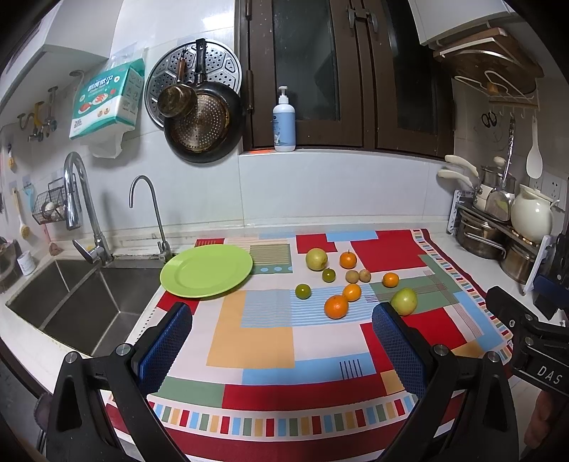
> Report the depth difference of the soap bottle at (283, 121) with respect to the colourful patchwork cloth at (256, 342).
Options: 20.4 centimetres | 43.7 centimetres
20.4 centimetres
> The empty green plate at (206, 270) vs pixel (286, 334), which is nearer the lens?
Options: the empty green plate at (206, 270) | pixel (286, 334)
pixel (286, 334)
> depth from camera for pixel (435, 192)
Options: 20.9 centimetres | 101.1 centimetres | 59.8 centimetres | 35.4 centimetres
59.8 centimetres
